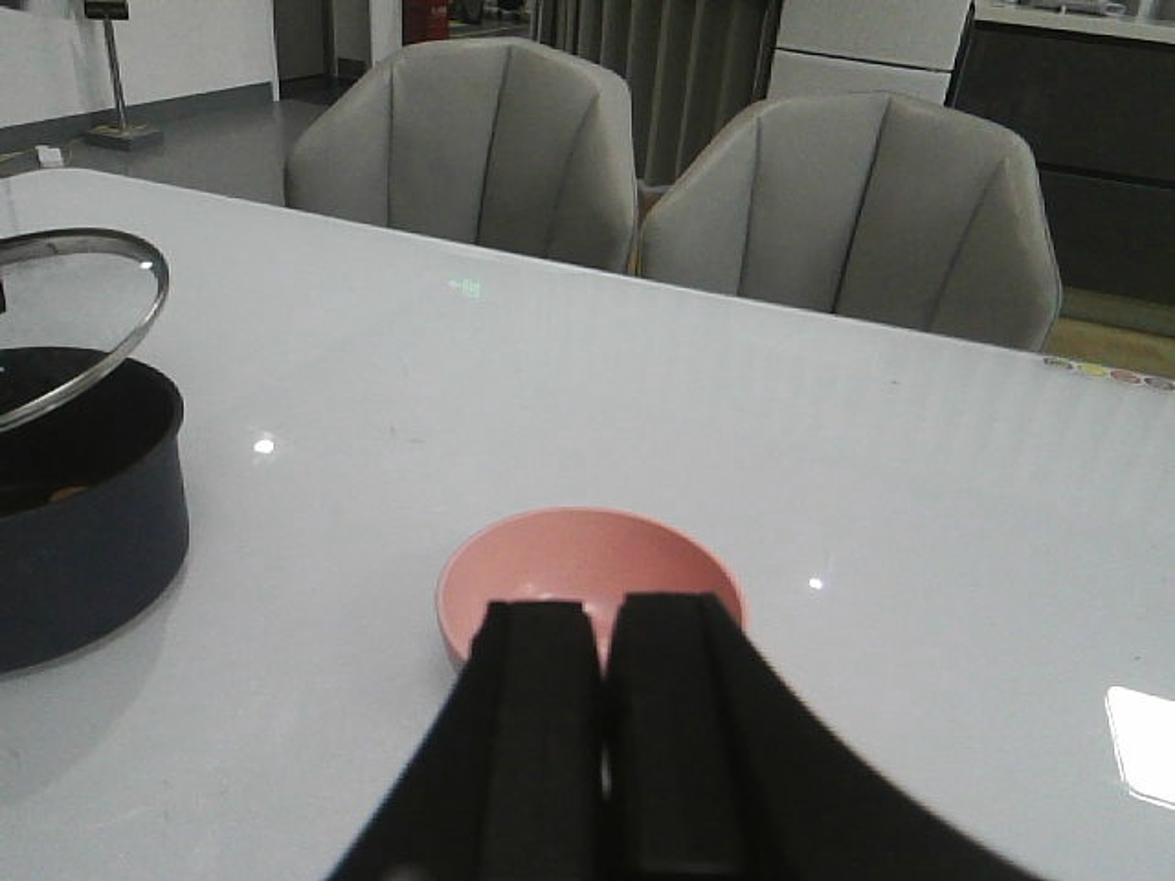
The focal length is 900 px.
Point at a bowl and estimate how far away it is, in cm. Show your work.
Position in the image: (592, 579)
Edges: (439, 583), (740, 590)
Apparent size = sqrt((740 - 439)**2 + (590 - 583)**2) = 301 px
Physical size ~ 13.6 cm
Depth = focal length * physical size / apparent size = 900 * 13.6 / 301 = 40.7 cm
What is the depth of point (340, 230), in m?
0.98
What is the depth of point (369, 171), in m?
1.23
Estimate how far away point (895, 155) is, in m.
1.10
